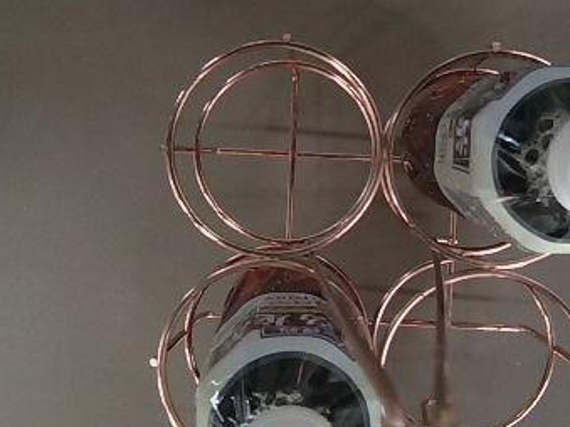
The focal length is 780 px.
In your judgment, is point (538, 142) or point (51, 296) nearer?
point (538, 142)

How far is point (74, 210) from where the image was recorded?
0.472 metres

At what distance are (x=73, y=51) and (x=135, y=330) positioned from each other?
0.168m

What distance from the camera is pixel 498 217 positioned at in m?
0.263

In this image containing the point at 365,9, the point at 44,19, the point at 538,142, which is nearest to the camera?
the point at 538,142

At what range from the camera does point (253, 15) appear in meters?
0.439

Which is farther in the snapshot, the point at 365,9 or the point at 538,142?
the point at 365,9

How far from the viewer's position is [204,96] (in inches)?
17.72

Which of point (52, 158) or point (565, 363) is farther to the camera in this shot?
point (52, 158)

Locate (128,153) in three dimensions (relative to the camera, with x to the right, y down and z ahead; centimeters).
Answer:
(-9.1, -3.5, 46.2)

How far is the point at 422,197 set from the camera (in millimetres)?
434

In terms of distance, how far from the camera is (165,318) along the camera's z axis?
0.473m

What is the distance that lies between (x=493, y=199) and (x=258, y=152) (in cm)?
20.8

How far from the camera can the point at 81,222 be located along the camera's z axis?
1.550 feet

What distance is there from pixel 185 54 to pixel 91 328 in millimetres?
173

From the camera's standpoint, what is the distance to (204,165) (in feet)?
1.495

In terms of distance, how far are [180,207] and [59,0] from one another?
138 millimetres

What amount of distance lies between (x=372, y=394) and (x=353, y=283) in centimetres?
19.2

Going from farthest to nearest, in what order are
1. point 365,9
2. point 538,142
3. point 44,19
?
point 44,19 → point 365,9 → point 538,142

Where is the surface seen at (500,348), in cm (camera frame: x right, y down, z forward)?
(12.2, 7.7, 44.2)

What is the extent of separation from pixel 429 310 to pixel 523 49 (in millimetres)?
155

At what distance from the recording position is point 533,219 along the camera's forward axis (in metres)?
0.251

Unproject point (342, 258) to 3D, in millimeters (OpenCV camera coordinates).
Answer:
(33, 26, 449)
